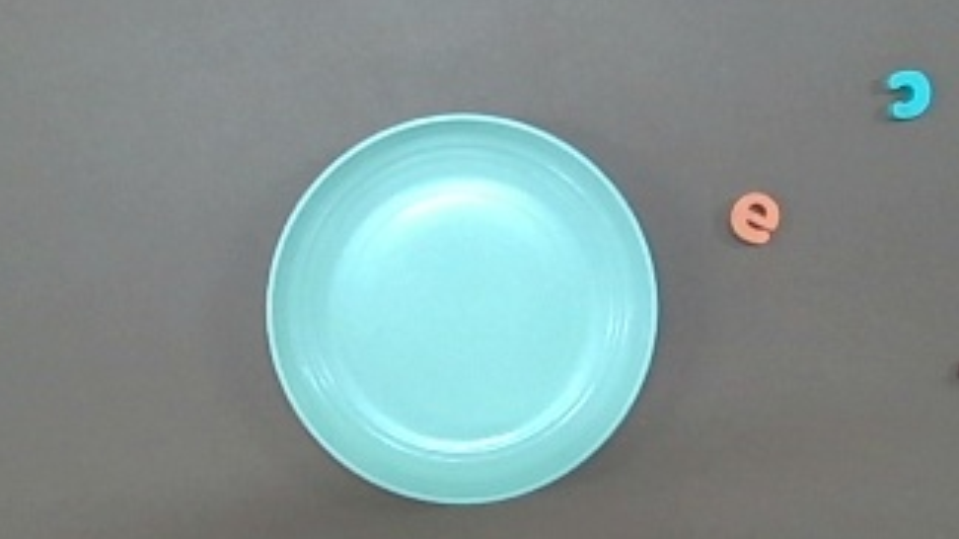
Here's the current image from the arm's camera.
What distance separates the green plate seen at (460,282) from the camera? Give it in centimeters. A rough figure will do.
60 cm
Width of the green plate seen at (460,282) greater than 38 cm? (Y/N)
N
